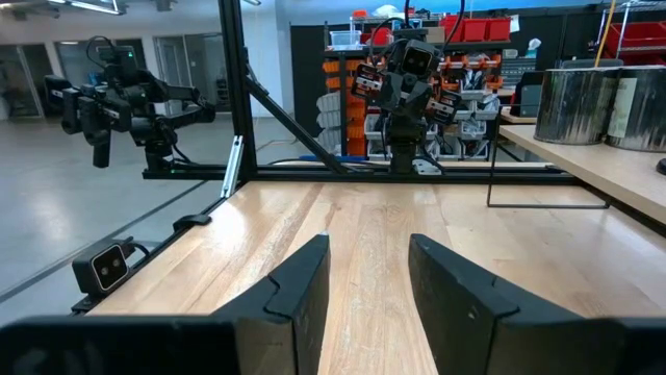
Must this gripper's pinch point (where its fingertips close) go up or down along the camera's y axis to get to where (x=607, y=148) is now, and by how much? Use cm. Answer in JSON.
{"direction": "up", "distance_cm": 6.8}

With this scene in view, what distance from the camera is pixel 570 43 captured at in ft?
14.784

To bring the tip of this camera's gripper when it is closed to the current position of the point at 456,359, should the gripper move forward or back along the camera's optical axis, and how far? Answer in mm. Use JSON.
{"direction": "back", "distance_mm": 36}

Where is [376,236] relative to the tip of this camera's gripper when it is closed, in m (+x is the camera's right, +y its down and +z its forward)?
(0.053, 0.052, 0.406)

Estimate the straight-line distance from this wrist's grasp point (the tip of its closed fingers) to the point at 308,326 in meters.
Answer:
0.044

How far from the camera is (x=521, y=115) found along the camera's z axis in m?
2.167

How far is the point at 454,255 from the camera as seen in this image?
0.283ft

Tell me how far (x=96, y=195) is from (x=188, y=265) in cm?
351.8

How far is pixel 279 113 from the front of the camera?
74.8 centimetres

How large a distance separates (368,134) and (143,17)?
4004 millimetres

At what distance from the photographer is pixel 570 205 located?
0.603 meters

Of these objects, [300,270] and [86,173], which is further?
[86,173]

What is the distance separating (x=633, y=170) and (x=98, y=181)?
4.374 meters

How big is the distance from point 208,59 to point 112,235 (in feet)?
10.301

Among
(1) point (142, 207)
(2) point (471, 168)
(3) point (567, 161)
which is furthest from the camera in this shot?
(1) point (142, 207)

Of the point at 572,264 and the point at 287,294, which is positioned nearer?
the point at 287,294

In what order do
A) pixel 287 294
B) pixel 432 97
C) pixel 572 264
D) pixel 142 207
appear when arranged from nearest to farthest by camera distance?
pixel 287 294
pixel 572 264
pixel 432 97
pixel 142 207

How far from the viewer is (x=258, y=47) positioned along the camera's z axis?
4426mm

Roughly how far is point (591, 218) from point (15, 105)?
6.370 meters

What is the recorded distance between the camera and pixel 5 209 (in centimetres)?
294.4

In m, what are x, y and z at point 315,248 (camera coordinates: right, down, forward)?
(-0.005, 0.016, 0.092)

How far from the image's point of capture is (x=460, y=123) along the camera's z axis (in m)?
2.262

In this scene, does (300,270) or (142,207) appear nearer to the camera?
(300,270)

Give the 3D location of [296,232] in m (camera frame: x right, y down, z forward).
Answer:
(-0.062, 0.067, 0.540)

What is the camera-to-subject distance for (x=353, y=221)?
0.571 m

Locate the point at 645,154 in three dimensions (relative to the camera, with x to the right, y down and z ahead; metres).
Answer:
(0.335, -0.039, 0.360)

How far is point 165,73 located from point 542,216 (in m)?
5.278
